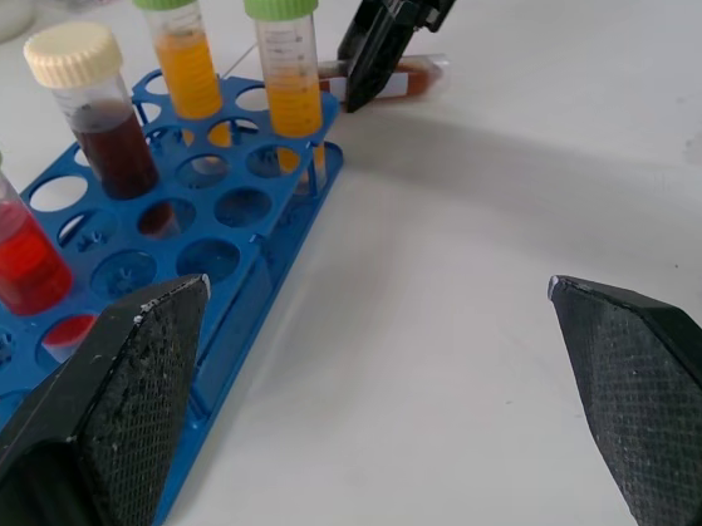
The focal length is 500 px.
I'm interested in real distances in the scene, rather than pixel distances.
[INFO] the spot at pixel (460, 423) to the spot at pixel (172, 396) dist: 0.160 meters.
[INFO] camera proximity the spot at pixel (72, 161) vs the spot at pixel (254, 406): The spot at pixel (254, 406).
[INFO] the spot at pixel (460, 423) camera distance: 0.213 meters.
